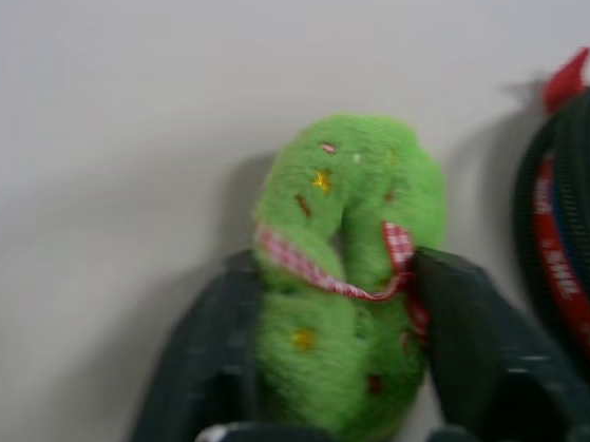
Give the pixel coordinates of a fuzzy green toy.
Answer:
(345, 272)

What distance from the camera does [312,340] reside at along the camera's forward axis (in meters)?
0.083

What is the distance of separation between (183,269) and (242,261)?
1.5 cm

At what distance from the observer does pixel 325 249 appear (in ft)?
0.317

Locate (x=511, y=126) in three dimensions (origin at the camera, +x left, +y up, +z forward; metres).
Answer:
(-0.077, 0.034, 0.146)

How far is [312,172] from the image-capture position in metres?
0.102

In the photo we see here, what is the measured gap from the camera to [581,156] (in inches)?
4.19

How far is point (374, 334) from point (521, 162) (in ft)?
0.267

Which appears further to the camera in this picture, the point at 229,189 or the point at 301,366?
the point at 229,189

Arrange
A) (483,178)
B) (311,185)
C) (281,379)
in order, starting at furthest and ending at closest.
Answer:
1. (483,178)
2. (311,185)
3. (281,379)

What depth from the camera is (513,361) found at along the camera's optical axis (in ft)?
0.205

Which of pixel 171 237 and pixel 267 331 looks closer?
pixel 267 331

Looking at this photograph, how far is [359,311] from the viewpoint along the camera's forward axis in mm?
90

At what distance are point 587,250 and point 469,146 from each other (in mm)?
54

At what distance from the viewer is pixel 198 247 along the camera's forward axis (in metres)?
0.104

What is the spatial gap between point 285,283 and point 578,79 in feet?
0.419

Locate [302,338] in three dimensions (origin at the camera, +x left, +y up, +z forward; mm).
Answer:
(-1, -23, 83)

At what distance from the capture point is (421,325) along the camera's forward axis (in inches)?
3.65
